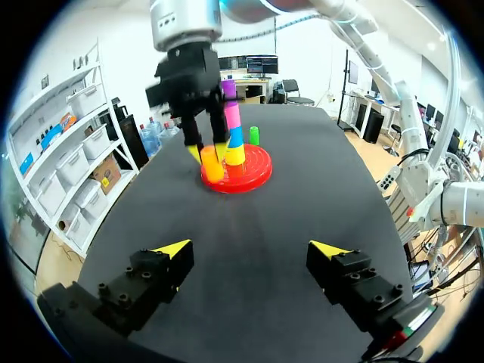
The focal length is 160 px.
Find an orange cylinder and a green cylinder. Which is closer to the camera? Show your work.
Orange cylinder: pixel (214, 169), depth ≈ 26.2 cm
Green cylinder: pixel (254, 140), depth ≈ 45.4 cm
Compare the depths: 26.2 < 45.4
Answer: orange cylinder
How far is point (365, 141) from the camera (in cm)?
235.9
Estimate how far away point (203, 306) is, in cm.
16.6
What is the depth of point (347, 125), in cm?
267.3
